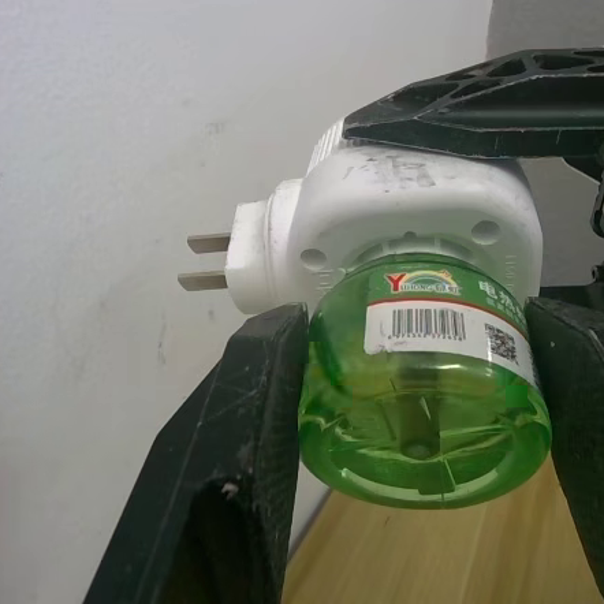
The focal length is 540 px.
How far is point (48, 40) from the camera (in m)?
0.255
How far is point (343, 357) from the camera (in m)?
0.081
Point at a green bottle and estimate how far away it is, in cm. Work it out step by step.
Location: (427, 392)
Edges: (304, 381), (536, 381)
Apparent size = 536 − 304 = 232 px
True size ≈ 3.5 cm
Depth = focal length × true size ÷ apparent size = 540 × 3.5 ÷ 232 = 8.1 cm
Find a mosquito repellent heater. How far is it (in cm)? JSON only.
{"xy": [396, 222], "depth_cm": 9.8}
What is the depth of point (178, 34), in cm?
31.8
